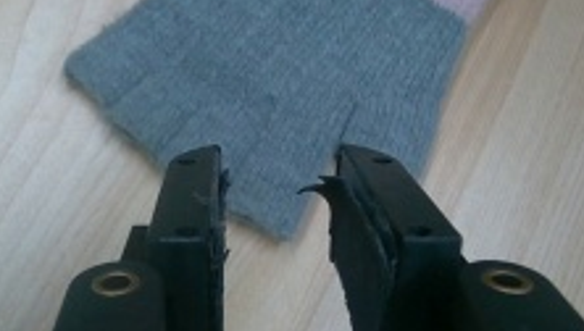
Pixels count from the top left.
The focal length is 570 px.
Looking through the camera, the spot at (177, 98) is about 7 in away.
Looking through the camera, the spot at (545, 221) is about 8 in away.
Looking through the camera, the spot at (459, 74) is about 9 in away.
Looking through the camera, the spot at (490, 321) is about 3 in away.
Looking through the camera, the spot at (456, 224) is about 8 in away.
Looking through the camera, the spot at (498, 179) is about 8 in away.
